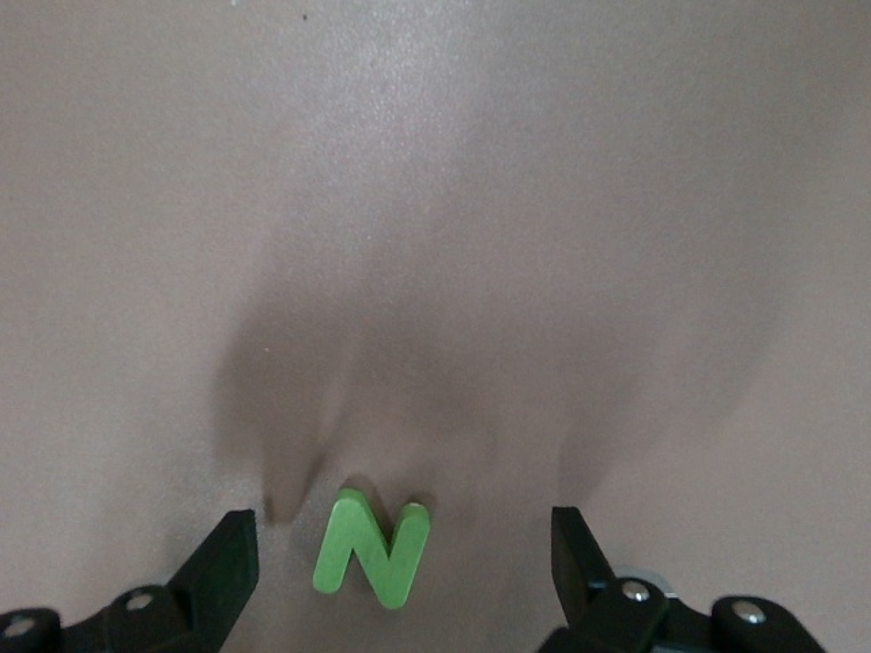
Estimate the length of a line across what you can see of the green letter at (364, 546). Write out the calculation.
Physical span ≈ 2.9 cm
Edge pixels: (324, 536), (419, 560)
Span in pixels = √((419 − 324)² + (560 − 536)²) = 98 px
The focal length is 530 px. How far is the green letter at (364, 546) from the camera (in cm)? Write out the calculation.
Distance from the camera = focal length × physical span / span in pixels = 530 × 2.9 / 98 = 15.7 cm
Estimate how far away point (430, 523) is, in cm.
16.4
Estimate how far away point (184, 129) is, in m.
0.14
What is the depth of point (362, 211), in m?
0.15
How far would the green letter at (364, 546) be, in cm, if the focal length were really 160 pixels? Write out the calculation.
Distance from the camera = focal length × physical span / span in pixels = 160 × 2.9 / 98 = 4.7 cm
